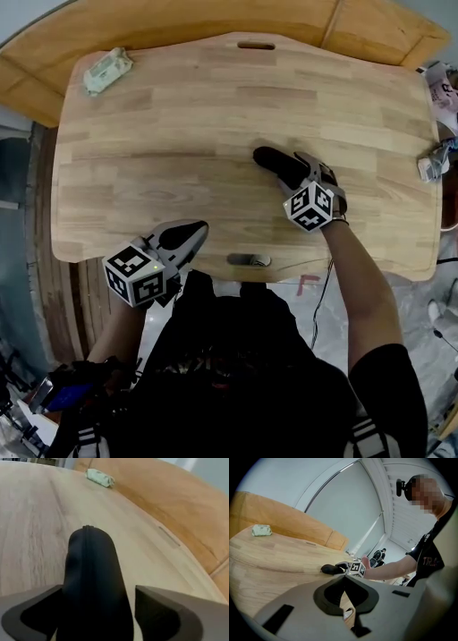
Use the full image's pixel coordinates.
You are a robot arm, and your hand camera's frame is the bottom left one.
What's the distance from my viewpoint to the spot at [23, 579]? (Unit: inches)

4.3 in

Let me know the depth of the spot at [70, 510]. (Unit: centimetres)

25.1 cm

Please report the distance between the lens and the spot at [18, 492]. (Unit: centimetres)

19.9 cm

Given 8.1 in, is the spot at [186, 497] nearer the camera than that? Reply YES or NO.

NO

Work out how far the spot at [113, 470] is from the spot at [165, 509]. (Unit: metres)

0.478 m

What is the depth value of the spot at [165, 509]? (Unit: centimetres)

47.9 cm

